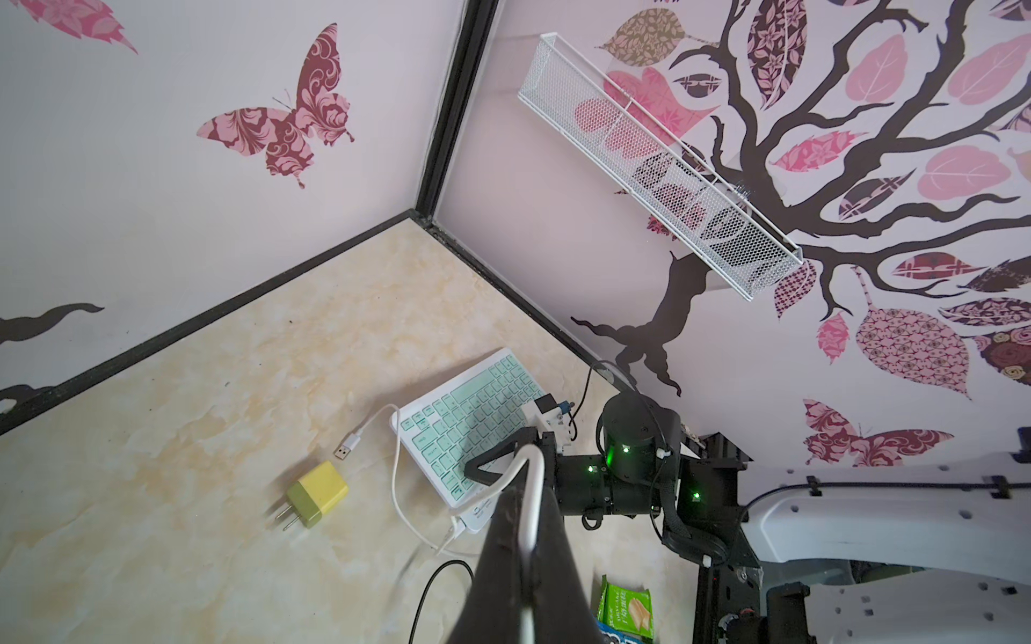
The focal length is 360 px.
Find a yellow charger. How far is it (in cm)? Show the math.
Location: (318, 494)
Edge pixels: (295, 482), (323, 515)
Apparent size = sqrt((323 - 295)^2 + (515 - 482)^2) = 43 px
Actual size ≈ 4.1 cm
Depth = focal length * actual size / apparent size = 360 * 4.1 / 43 = 34.3 cm
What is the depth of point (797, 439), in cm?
63.9
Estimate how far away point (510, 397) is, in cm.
53.4
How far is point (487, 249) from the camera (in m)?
0.767
